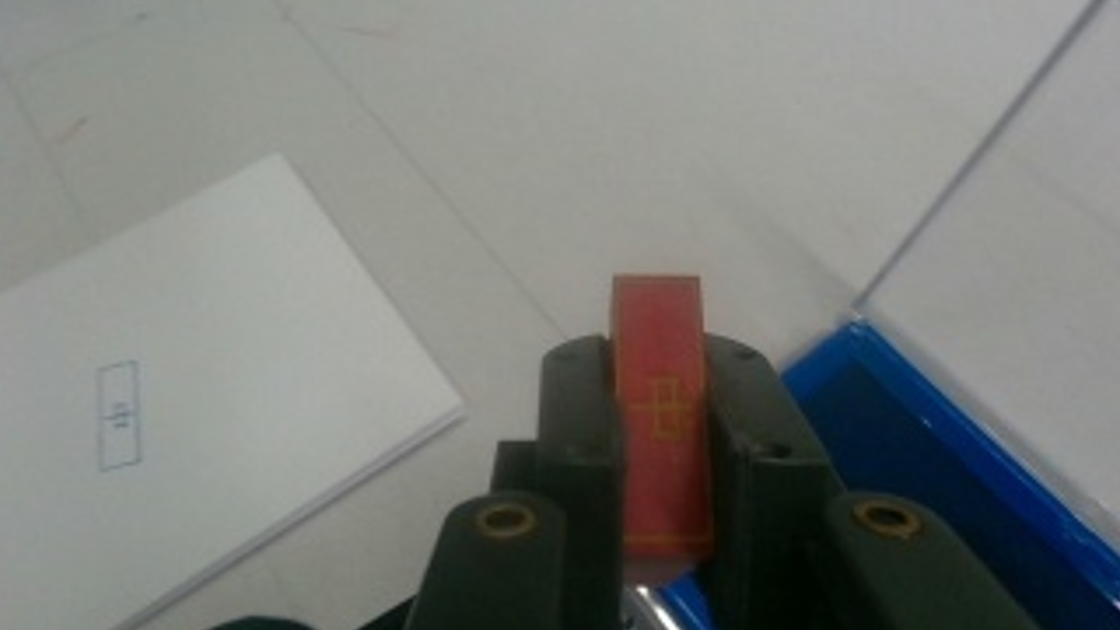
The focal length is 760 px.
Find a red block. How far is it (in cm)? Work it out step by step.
Location: (656, 299)
Endpoints: (655, 279), (669, 580)
Span in pixels = sqrt((669 - 655)^2 + (580 - 279)^2) = 301 px
Physical span ≈ 3.8 cm
Depth = focal length * physical span / span in pixels = 760 * 3.8 / 301 = 9.6 cm
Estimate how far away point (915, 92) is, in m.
0.25
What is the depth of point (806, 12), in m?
0.27
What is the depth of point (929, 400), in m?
0.18
